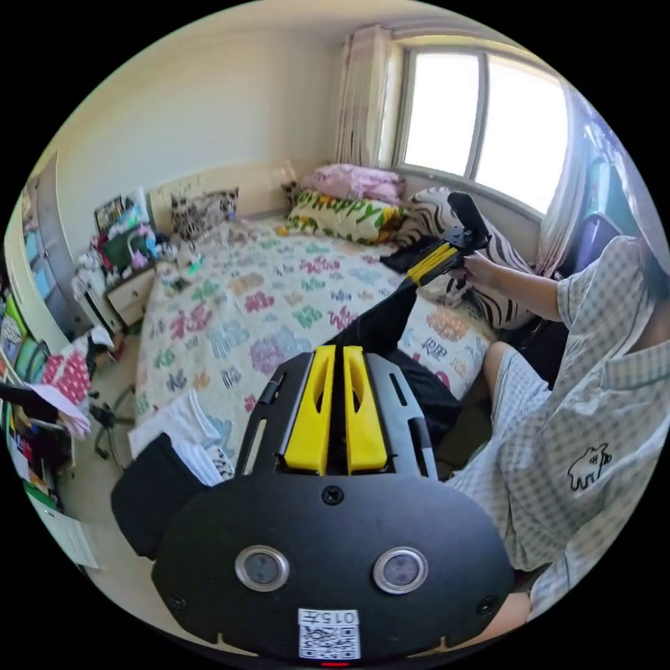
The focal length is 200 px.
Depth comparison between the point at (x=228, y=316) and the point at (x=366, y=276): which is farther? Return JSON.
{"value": "point at (x=366, y=276)"}
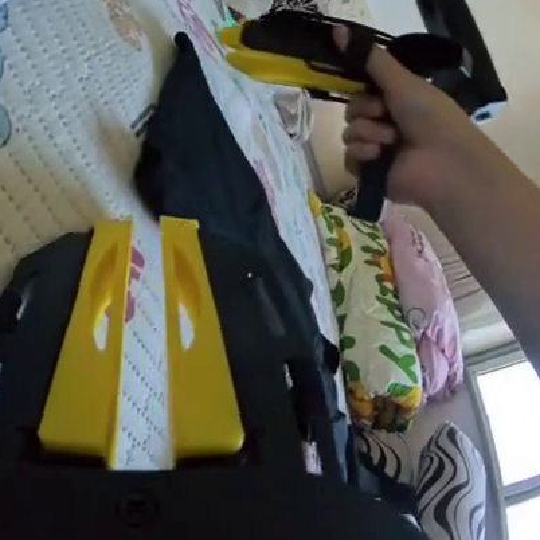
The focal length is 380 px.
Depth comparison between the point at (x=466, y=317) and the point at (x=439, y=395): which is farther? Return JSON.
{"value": "point at (x=466, y=317)"}
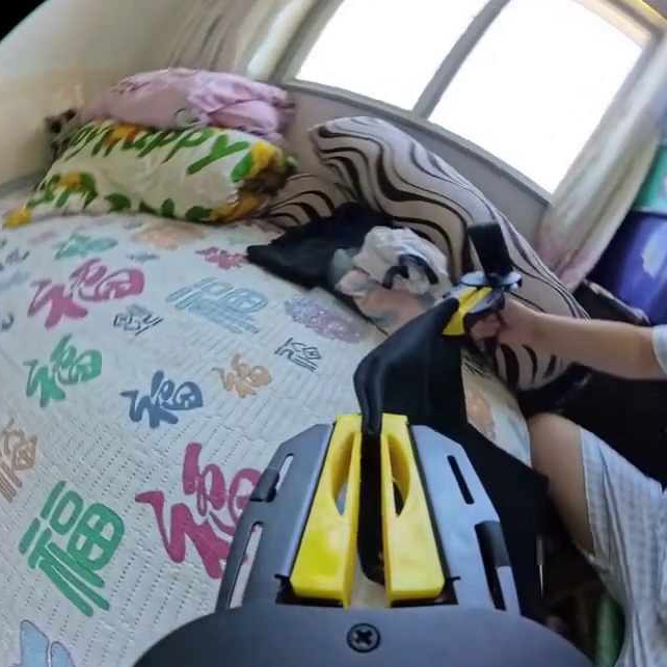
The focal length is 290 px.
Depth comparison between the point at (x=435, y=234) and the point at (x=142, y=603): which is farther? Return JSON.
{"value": "point at (x=435, y=234)"}
